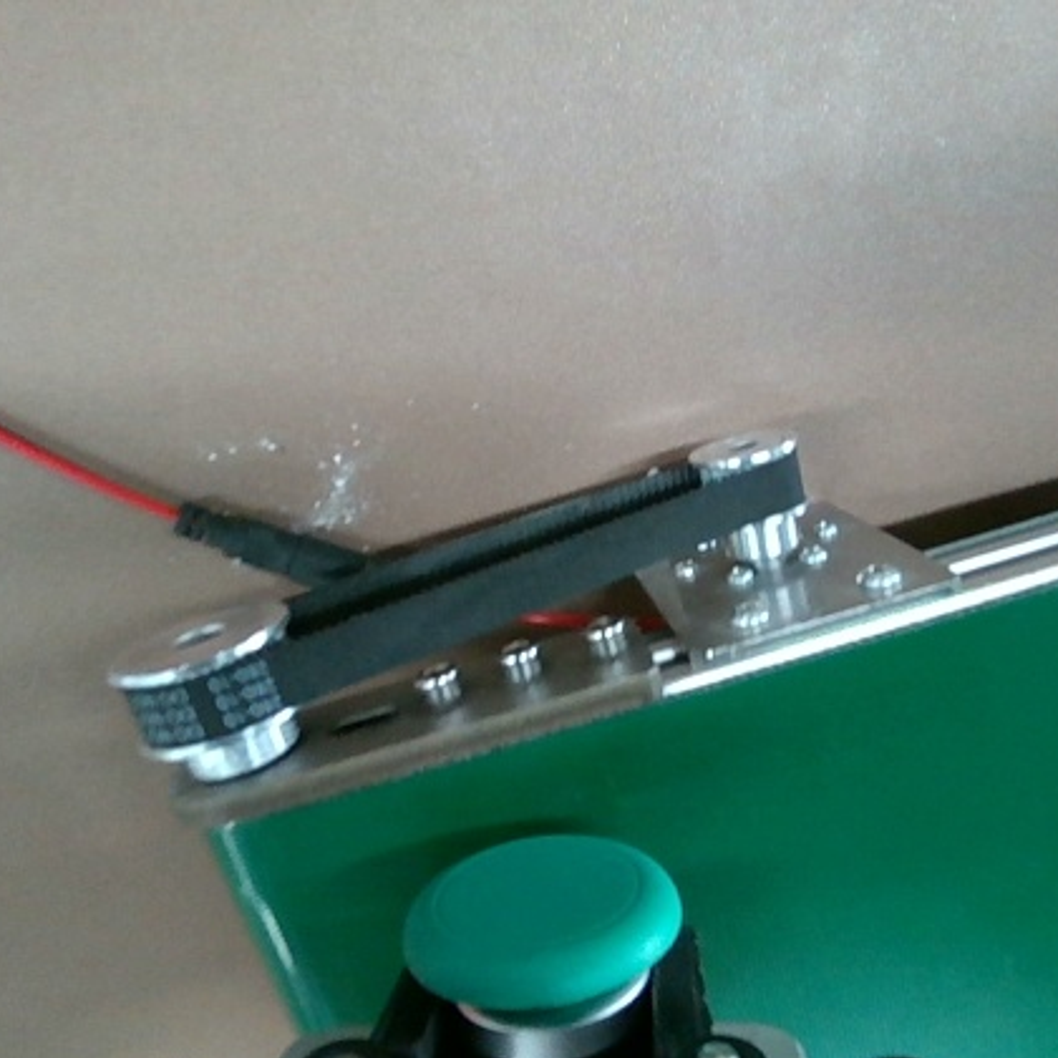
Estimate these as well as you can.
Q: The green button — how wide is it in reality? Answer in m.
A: 0.038 m
